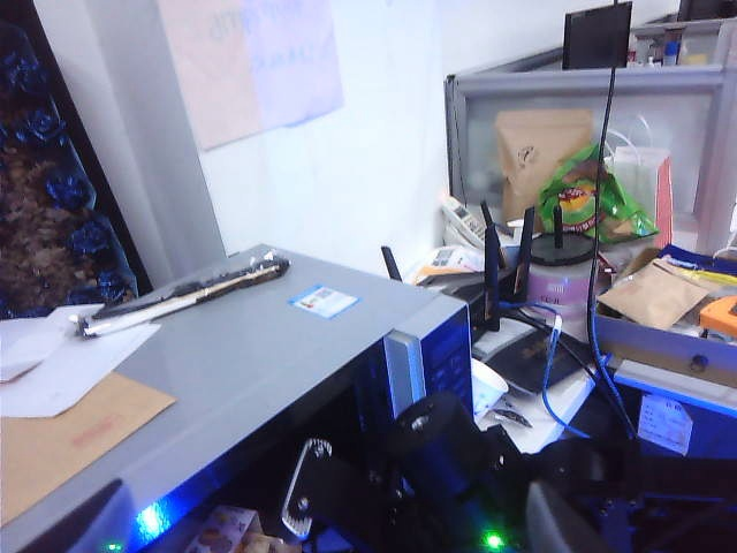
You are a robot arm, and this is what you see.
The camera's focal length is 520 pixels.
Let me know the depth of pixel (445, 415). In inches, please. Roughly 13.3 in.
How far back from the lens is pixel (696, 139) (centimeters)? It's roughly 104.3 cm from the lens.
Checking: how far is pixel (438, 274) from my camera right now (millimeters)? About 1095 mm from the camera.
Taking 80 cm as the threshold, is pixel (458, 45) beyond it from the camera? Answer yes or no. Yes
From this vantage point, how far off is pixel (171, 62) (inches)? 26.3 in, roughly.
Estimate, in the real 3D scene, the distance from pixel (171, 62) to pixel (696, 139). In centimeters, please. Straight line: 97.0 cm.
